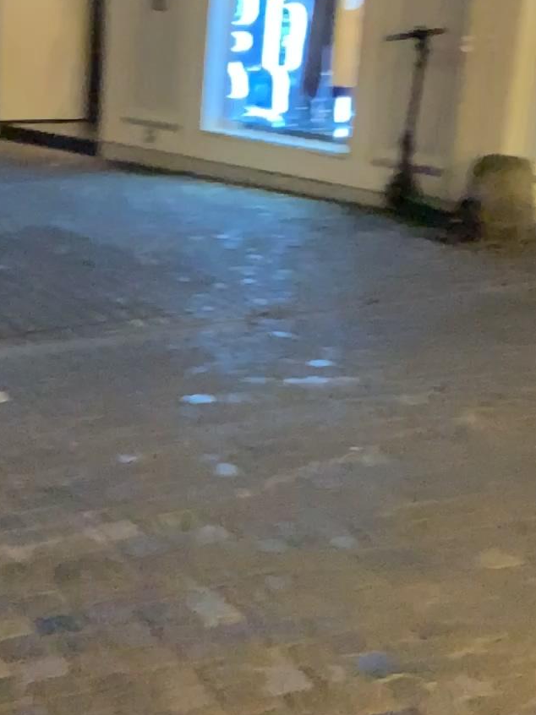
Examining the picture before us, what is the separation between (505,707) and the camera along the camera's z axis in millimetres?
2705

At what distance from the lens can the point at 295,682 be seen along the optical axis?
108 inches

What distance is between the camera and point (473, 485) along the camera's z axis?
390 cm

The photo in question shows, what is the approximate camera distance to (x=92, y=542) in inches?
130

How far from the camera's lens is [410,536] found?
3.51 meters

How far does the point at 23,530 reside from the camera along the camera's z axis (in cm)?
334

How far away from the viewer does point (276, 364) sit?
4960 mm

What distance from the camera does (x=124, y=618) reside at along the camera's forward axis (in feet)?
9.63
